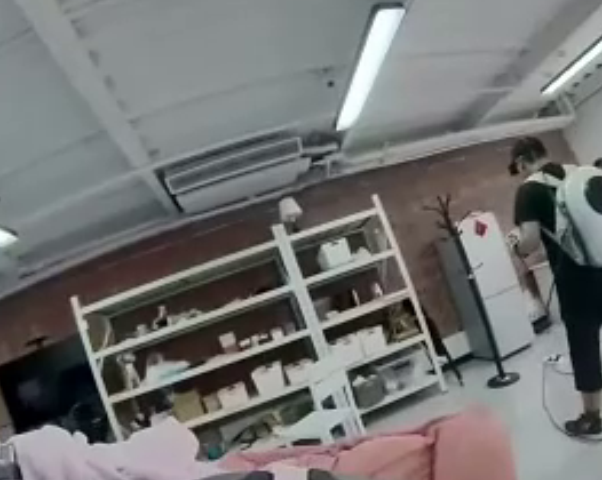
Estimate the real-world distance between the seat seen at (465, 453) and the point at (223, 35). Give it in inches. 111.2 in
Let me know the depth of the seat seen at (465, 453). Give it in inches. 20.5 in
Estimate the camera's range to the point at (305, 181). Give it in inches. 182.0 in
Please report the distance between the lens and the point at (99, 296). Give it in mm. 4053 mm
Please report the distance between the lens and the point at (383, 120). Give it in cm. 446.5 cm
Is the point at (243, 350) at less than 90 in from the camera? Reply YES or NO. NO
